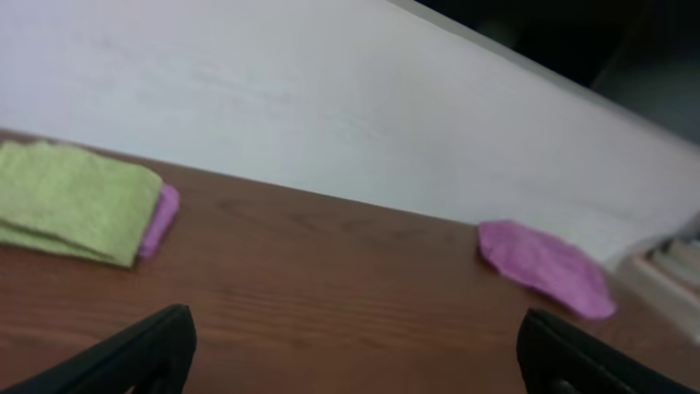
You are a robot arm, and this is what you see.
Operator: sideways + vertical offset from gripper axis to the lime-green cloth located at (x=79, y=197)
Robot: It's 265 mm left and 78 mm down in the gripper's frame.
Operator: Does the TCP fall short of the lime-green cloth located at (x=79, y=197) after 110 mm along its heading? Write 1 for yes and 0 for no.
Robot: 1
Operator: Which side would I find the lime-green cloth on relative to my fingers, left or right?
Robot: Hmm, left.
